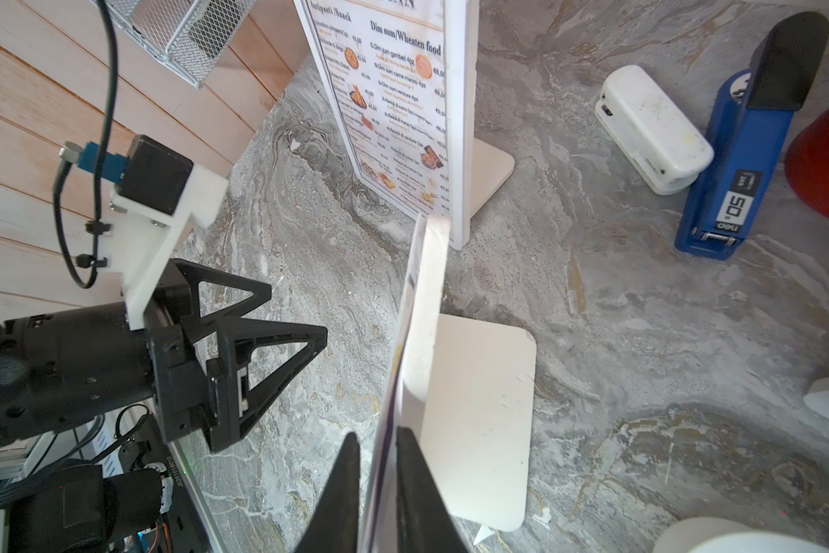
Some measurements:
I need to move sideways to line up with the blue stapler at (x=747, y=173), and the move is 24.5 cm to the right.
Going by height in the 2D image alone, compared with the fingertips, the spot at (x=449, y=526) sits lower.
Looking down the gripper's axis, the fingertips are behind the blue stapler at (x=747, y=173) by 15.3 cm.
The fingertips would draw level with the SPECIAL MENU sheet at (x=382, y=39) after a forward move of 17.5 cm.
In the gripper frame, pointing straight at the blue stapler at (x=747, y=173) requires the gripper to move up.
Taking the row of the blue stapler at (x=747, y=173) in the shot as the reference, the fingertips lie below it.
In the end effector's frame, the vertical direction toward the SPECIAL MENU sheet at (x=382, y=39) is up.
